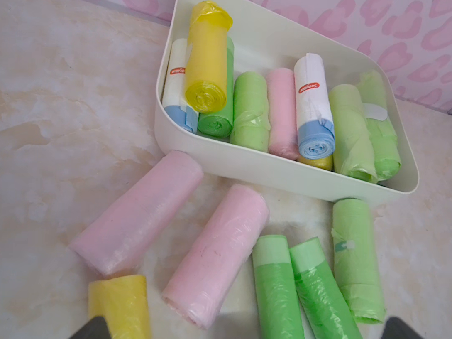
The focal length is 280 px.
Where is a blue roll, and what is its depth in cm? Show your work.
Pixel: (316, 131)
Endpoints: (315, 120), (317, 158)
Apparent size = √((317 - 315)² + (158 - 120)²) = 38 px
Actual size ≈ 4.5 cm
Distance from the camera = focal length × actual size / apparent size = 280 × 4.5 / 38 = 33.2 cm
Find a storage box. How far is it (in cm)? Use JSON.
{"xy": [272, 42], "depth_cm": 45.7}
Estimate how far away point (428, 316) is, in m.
0.38
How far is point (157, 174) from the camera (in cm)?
27.3
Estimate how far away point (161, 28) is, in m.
0.42
